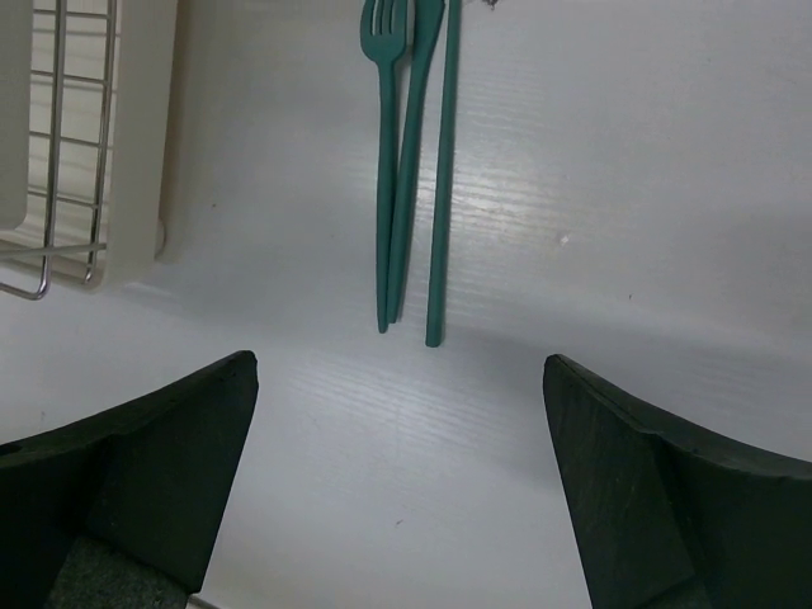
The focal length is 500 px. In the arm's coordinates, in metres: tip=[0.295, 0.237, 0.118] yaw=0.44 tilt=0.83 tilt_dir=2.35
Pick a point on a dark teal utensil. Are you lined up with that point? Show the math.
Dark teal utensil: at (435, 324)
Spot straight below the gripper: (479, 320)
Offset right in the picture ≈ -0.022 m
Offset up in the picture ≈ -0.003 m
Picture right, in the arm's axes = (cos(yaw), sin(yaw)) = (cos(0.44), sin(0.44)) = (0.905, 0.426)
Picture up, in the arm's axes = (-sin(yaw), cos(yaw)) = (-0.426, 0.905)
Move = offset right × picture right + offset up × picture up = -0.022 × (0.905, 0.426) + (-0.003) × (-0.426, 0.905) = (-0.019, -0.012) m
New position = tip + move = (0.295, 0.237) + (-0.019, -0.012) = (0.276, 0.225) m
Length of the move = √((-0.019)² + (-0.012)²) = 0.022 m
Lined up (within 0.02 m)? 0.022 ≥ 0.02, so no
